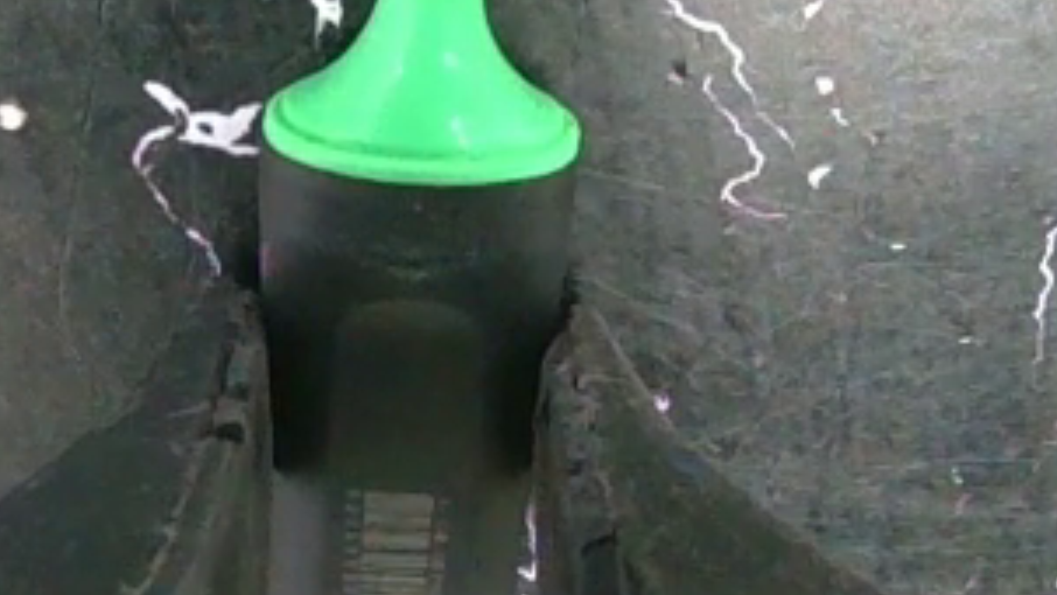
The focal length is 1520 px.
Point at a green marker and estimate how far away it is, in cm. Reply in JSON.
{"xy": [421, 152], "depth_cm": 12.4}
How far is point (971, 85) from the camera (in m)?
0.137
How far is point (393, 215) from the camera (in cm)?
12.4
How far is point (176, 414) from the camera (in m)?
0.111
